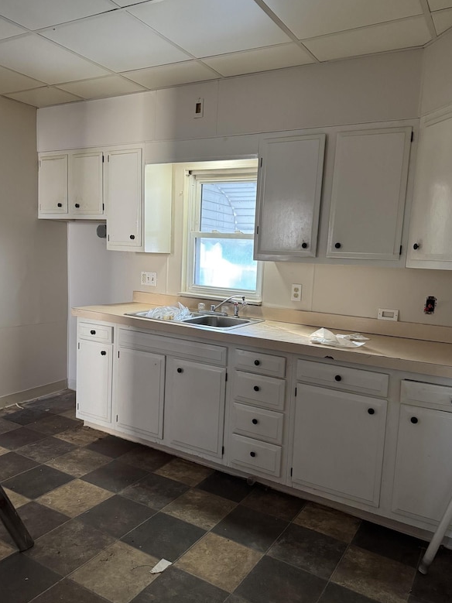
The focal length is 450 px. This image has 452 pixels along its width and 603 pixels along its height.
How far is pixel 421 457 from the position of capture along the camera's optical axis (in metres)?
2.15

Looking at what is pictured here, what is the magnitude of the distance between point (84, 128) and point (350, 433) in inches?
120

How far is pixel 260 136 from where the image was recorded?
2889mm

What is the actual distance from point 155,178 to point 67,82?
35.2 inches

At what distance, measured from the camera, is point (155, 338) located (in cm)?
300

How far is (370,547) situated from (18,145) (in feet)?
12.6

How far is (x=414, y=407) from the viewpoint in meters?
2.15

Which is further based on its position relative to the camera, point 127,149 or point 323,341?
point 127,149

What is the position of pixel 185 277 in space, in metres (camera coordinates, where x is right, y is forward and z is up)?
(-0.33, 3.65, 0.19)

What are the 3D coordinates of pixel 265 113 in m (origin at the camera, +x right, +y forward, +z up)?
(0.25, 2.87, 1.19)

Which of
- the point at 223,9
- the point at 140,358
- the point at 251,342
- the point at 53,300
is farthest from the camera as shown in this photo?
the point at 53,300

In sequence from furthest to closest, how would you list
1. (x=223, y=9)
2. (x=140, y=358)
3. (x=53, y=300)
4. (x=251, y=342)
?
(x=53, y=300) → (x=140, y=358) → (x=251, y=342) → (x=223, y=9)

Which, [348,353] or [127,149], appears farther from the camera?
[127,149]

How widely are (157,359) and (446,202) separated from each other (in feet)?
6.34

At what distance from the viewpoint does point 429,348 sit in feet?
7.89

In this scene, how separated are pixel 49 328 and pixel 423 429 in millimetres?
3307

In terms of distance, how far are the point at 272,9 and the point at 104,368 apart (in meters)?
2.43

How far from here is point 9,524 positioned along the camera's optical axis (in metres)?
2.00

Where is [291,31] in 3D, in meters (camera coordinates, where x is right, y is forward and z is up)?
(0.34, 2.34, 1.39)

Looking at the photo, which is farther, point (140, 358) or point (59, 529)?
point (140, 358)

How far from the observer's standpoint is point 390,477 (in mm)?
2240

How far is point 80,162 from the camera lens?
12.2ft

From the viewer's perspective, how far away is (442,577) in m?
1.97
